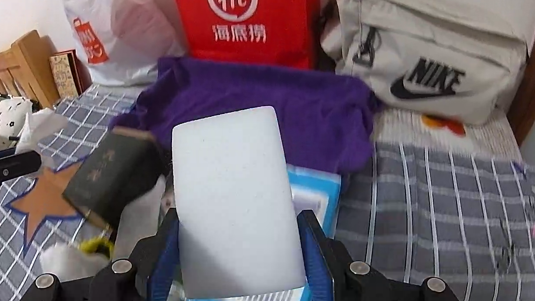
In this photo, the way the wooden headboard near <27, 54> must go, left or right, to reach the purple towel near <324, 110> is right.
The translation of the purple towel near <324, 110> that puts it where the white sponge block near <239, 232> is, in camera coordinates, is 12 centimeters to the left, 9 centimeters down and 27 centimeters back.
Pushing the white sponge block near <239, 232> to the wooden headboard near <27, 54> moves it, in depth from the camera, farther
In image terms, the vertical direction the wooden headboard near <27, 54> must move to reach the purple towel near <324, 110> is down.
